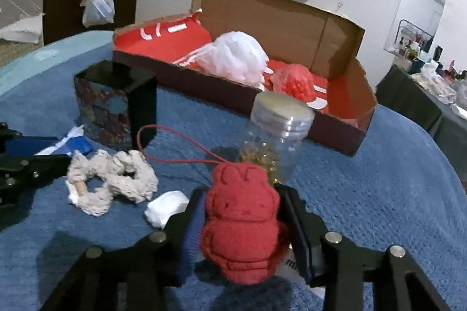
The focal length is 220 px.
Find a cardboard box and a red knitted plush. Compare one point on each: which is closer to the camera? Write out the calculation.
Cardboard box: pixel (335, 126), depth ≈ 22.2 cm
Red knitted plush: pixel (240, 214), depth ≈ 9.8 cm
Compare the depths: 9.8 < 22.2
Closer to the camera: red knitted plush
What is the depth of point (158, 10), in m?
1.347
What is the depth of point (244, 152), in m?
0.154
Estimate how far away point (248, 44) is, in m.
0.275
